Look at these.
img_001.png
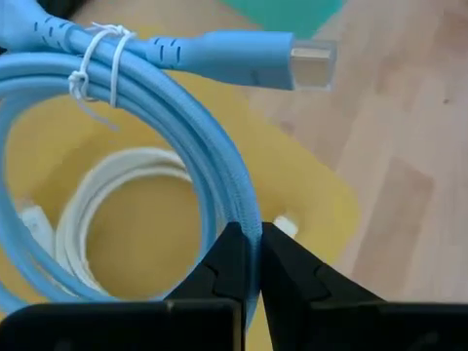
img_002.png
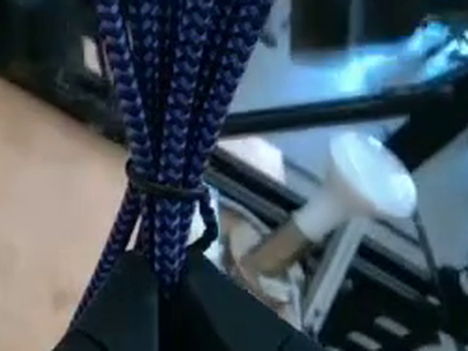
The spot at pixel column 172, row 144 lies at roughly 9.2 cm from the camera.
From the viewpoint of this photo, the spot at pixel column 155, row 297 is 8.6 cm away.
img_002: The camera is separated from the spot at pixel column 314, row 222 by 60.1 cm.
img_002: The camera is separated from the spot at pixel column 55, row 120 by 58.6 cm.
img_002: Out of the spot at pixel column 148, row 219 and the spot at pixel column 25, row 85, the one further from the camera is the spot at pixel column 25, row 85.
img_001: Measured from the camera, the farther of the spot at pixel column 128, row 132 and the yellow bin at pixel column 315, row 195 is the yellow bin at pixel column 315, row 195.
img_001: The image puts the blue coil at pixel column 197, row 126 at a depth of 9.0 cm.
